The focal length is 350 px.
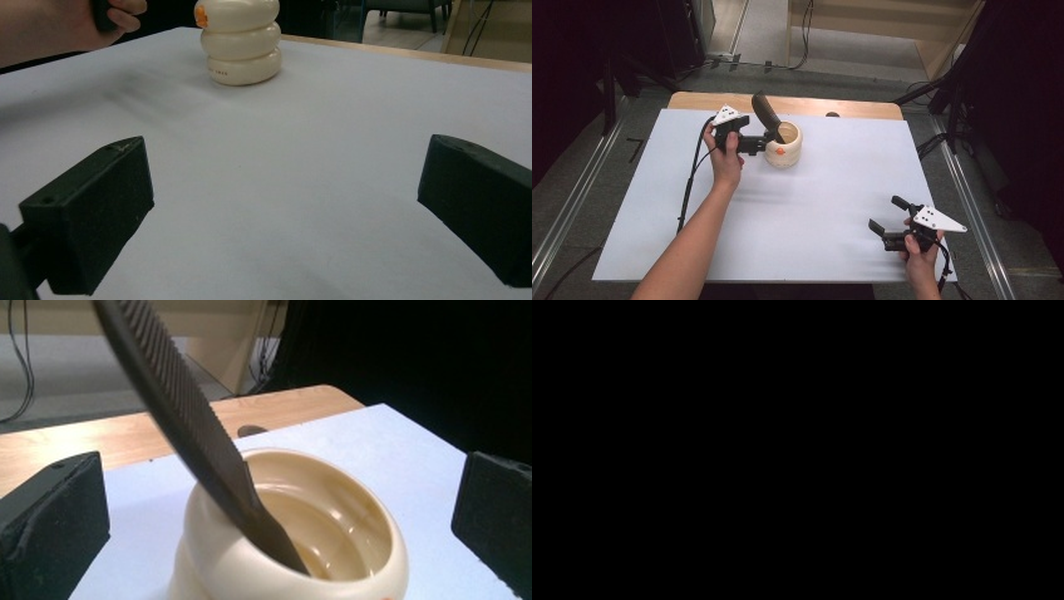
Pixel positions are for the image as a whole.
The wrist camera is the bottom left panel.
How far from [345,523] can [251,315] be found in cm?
171.0

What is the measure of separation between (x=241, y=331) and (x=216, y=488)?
1.768 m

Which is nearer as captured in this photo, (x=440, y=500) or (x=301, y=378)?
(x=440, y=500)

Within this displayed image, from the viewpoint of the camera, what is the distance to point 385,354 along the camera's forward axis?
4.067ft

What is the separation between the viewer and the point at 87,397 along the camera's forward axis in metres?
1.572

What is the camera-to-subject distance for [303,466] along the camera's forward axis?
7.50 inches

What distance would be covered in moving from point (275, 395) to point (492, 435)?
2.757 feet

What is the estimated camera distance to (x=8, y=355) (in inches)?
60.58

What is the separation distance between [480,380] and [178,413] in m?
1.170

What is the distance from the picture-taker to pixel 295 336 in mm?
1405

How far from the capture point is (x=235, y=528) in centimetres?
13.2

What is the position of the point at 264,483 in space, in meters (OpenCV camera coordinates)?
(-0.001, 0.018, 0.191)

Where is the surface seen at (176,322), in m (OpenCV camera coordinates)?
(-0.390, -0.563, 1.523)

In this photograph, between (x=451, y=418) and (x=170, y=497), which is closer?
(x=170, y=497)

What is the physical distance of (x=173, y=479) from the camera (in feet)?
0.960

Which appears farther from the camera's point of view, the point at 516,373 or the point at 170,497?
the point at 516,373

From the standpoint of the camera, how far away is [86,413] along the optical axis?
1.473 m
